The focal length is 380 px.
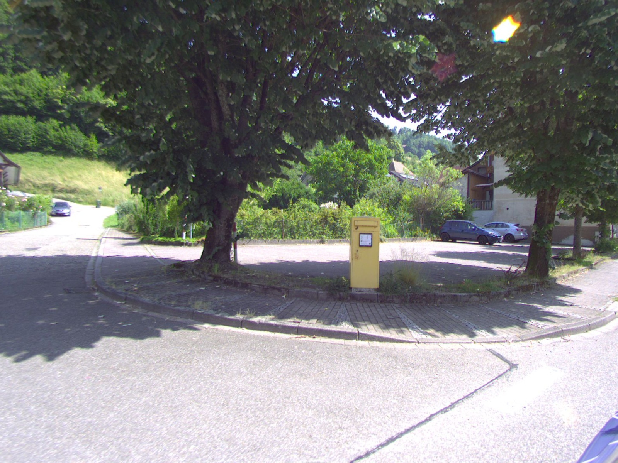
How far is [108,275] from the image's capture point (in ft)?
27.8

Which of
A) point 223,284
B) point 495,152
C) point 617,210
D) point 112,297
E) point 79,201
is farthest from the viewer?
point 79,201

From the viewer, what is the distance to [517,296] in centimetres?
748

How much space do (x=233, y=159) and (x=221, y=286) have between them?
250 centimetres

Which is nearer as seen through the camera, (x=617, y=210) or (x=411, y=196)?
(x=617, y=210)

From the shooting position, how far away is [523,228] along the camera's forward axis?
90.6ft

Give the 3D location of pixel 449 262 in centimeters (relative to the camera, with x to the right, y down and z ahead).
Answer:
(456, 97, 1235)

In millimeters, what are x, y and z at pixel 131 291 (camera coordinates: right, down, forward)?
(-3016, 978, 6601)

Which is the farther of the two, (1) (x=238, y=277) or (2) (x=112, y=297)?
(1) (x=238, y=277)

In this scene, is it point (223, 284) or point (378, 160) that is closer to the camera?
point (223, 284)

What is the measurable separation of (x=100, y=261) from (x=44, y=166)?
220ft

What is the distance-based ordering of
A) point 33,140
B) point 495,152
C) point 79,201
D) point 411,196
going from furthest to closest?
point 33,140 > point 79,201 > point 411,196 > point 495,152

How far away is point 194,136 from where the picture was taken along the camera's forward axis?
7954 mm

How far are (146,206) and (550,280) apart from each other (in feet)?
51.7

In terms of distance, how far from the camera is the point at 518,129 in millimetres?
8745

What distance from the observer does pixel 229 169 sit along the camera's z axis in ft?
24.0

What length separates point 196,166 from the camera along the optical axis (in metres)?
7.41

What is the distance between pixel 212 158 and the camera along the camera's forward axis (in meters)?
7.35

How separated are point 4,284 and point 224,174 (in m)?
4.52

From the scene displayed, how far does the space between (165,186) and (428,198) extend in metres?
22.0

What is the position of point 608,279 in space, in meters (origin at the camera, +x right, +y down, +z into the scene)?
(8.31, 1.27, 10.46)

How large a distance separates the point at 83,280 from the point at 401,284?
6374mm

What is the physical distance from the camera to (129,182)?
7.93 meters
